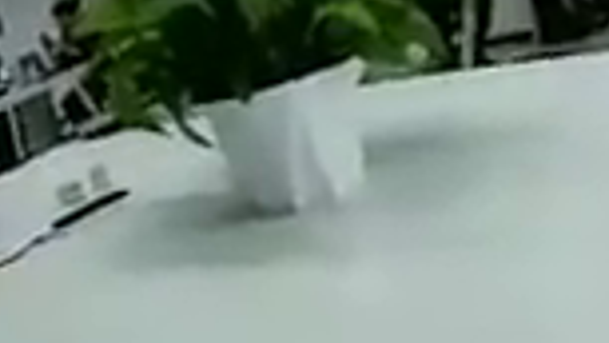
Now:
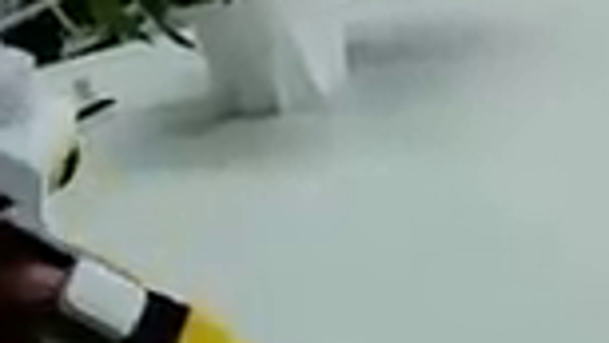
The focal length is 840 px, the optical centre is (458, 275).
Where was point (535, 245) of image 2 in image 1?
out of view
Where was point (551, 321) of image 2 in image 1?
out of view
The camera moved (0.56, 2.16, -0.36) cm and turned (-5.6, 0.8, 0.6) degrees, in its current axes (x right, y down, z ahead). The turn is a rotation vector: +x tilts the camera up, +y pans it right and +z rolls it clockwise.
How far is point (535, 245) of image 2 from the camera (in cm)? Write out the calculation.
Match in image 1: out of view, so can't triangulate
Depth ≈ 45.3 cm
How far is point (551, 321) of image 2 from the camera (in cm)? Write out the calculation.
Match in image 1: out of view, so can't triangulate
Depth ≈ 38.9 cm
